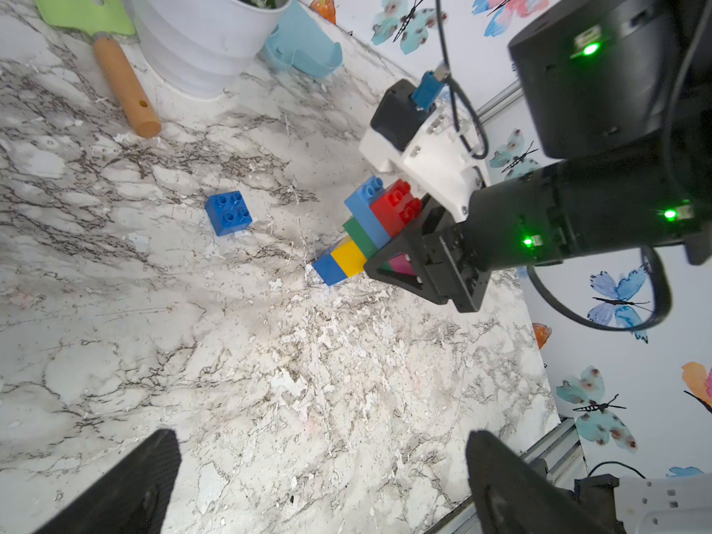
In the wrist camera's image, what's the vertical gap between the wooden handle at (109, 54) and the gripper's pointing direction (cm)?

up 12.8

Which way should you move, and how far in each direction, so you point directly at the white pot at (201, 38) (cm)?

left 9.7, then up 13.8

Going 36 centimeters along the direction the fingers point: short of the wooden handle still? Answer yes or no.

No.

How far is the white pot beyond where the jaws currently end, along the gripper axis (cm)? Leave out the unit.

23.8

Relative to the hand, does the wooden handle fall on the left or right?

left

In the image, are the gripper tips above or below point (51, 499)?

Above.

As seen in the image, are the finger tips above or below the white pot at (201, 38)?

Below.

